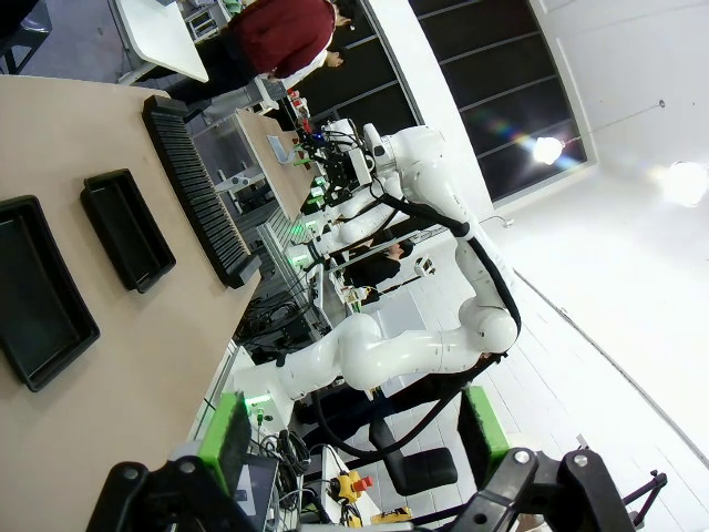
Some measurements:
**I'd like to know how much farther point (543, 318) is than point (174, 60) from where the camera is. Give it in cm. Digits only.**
202

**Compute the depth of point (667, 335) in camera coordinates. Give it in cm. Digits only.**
220

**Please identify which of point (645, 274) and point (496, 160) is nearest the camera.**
point (645, 274)

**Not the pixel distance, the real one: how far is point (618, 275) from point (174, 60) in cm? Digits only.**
352

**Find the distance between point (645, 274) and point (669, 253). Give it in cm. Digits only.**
36

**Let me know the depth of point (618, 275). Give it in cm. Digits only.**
296

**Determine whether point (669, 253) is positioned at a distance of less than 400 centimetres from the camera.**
Yes.

